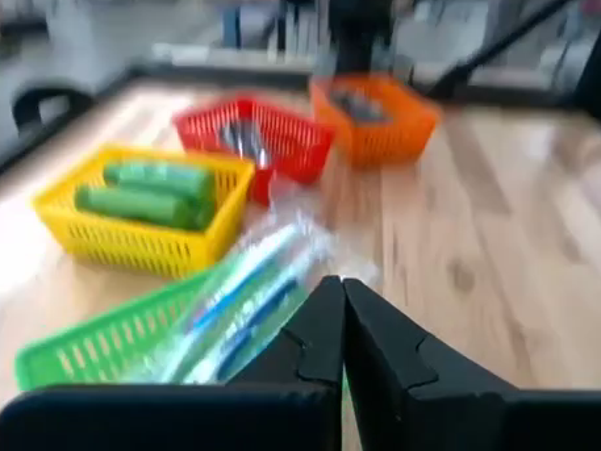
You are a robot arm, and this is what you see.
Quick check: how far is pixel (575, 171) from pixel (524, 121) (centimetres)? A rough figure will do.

15 cm.

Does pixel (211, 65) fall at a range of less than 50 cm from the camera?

No.

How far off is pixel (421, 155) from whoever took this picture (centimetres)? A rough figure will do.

52 cm.

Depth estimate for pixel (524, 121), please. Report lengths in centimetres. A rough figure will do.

62 cm.

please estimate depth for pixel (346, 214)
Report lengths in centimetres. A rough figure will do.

42 cm.

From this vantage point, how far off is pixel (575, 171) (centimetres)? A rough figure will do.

50 cm.

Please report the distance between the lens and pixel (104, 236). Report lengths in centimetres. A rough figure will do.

33 cm.

